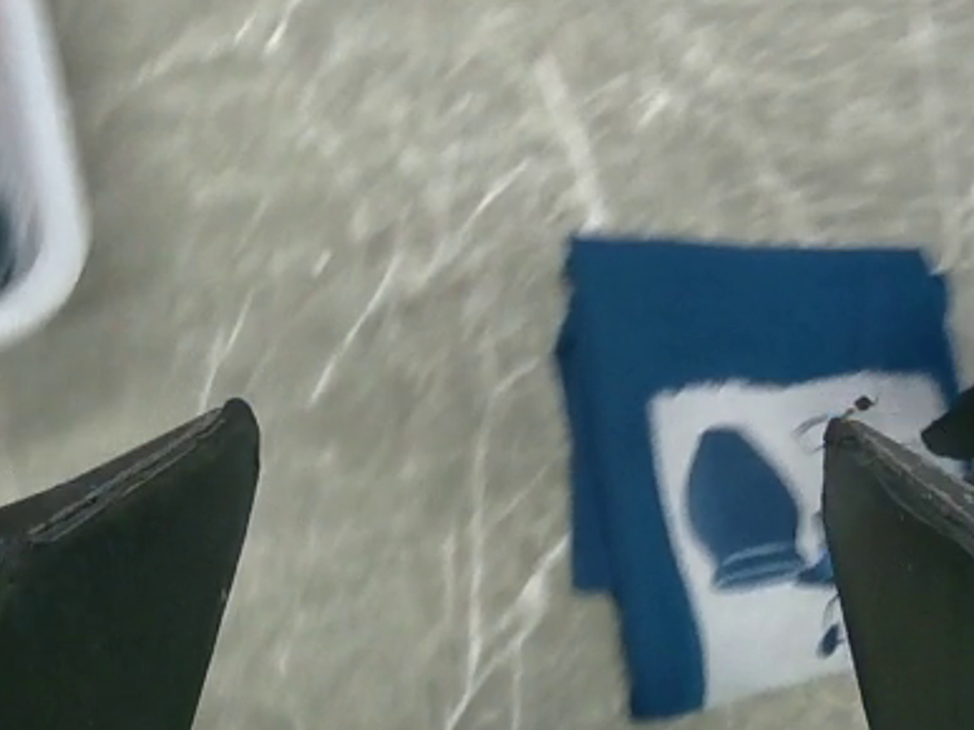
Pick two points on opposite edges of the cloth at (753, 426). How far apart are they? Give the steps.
Real size ~ 23.2 cm
Endpoints: (743, 695), (761, 247)
Size in the image = sqrt((761 - 743)**2 + (695 - 247)**2) = 448 px
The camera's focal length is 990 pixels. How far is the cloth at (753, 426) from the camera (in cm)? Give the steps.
Depth = focal length * real size / size in the image = 990 * 23.2 / 448 = 51.3 cm
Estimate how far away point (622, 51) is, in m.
0.559
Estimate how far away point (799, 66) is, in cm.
59.9
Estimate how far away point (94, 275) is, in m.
0.424
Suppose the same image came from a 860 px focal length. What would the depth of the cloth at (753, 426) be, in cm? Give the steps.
Depth = focal length * real size / size in the image = 860 * 23.2 / 448 = 44.5 cm
